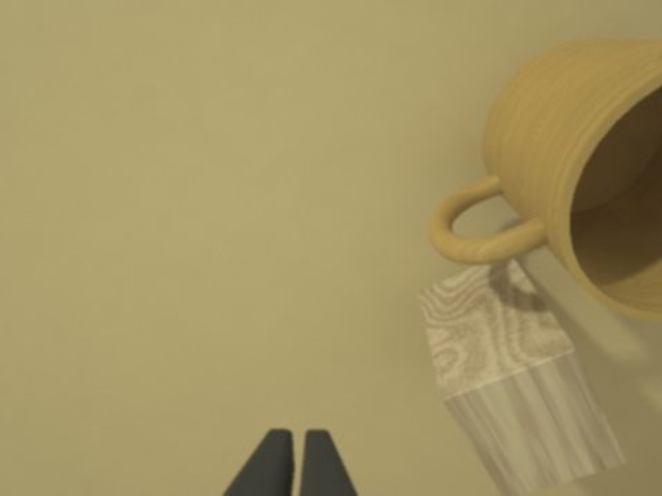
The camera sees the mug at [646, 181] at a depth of 21.2 cm.
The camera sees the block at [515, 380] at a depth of 17.5 cm.
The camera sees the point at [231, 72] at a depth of 21.3 cm.
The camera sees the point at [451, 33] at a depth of 20.1 cm.
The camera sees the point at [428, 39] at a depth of 20.3 cm.
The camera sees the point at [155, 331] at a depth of 27.9 cm.
